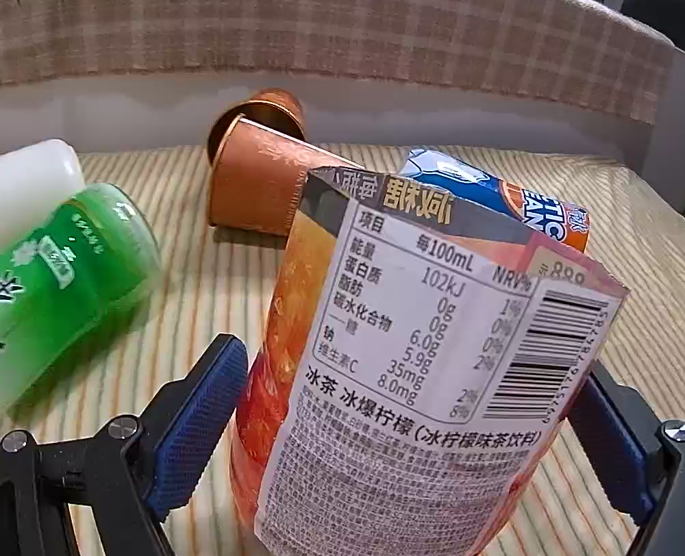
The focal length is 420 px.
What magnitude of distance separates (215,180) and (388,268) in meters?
0.184

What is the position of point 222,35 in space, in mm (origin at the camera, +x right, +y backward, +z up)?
(-108, -303, 199)

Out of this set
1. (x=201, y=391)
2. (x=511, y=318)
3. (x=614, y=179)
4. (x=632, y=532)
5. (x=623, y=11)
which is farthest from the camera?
(x=623, y=11)

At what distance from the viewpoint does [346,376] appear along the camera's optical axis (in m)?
0.075

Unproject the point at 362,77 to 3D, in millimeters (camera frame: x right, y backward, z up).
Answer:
(15, -356, 183)

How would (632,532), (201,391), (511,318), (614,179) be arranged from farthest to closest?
1. (614,179)
2. (632,532)
3. (201,391)
4. (511,318)

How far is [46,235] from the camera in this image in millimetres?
159

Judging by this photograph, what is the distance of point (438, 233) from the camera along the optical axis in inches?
2.57

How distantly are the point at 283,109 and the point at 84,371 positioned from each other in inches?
7.88

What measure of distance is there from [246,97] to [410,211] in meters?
0.332

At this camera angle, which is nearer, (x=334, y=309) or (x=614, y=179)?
(x=334, y=309)

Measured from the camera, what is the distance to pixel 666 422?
2.58 inches

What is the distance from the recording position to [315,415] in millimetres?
79

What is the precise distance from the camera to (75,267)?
0.529 feet

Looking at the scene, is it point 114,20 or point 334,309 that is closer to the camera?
point 334,309

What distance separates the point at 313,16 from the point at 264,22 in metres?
0.042

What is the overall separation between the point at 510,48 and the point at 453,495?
0.418 meters

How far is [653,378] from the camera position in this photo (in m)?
0.216

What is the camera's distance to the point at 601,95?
41.0cm

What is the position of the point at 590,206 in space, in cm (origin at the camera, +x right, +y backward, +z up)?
(24.1, -35.7, 6.6)

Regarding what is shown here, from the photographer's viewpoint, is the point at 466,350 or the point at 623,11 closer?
the point at 466,350

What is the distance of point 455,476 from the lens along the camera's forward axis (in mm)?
73

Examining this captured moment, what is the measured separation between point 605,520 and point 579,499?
1.9 centimetres
